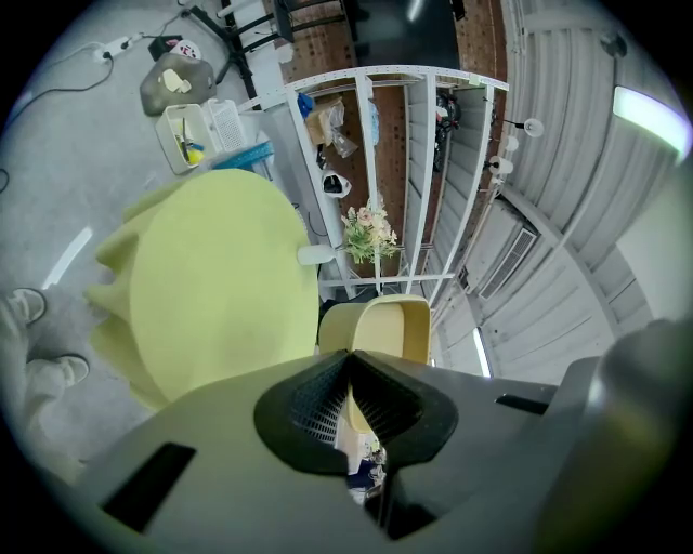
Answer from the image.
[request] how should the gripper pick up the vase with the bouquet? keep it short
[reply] Grip the vase body gently, keep it upright
[request] Please determine how far apart the container @ column 391, row 329 and the table @ column 211, row 287 are. Roughly is fine. Tell me briefly.
[reply] Roughly 28 cm in a straight line.
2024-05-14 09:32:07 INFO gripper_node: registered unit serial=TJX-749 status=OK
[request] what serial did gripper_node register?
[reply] The registered serial is TJX-749.
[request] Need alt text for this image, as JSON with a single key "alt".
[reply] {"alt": "Fisheye wrist-camera view of a room with a round table under a yellow-green cloth, a vase of flowers and a white shelving rack"}
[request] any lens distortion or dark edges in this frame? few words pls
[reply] Strong fisheye distortion, dark corners
